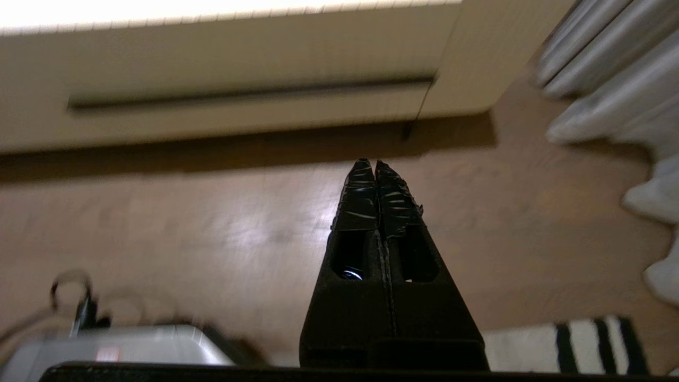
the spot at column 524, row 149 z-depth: 79.8 centimetres
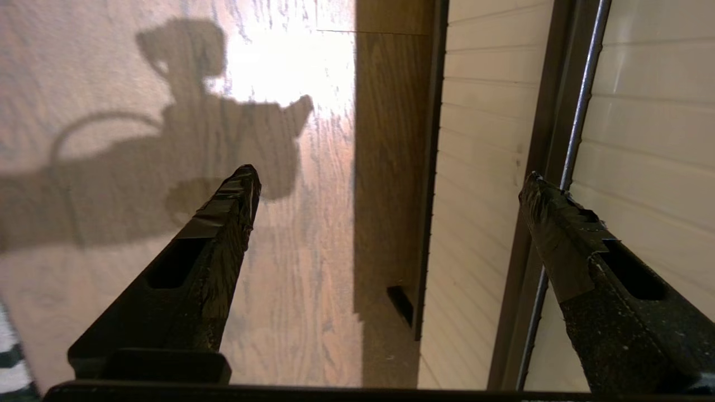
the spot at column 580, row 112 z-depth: 16.1 centimetres
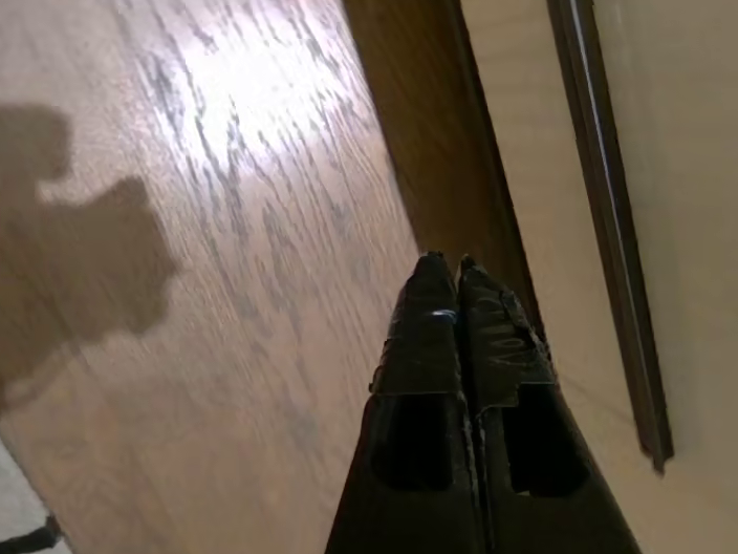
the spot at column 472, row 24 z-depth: 45.7 centimetres
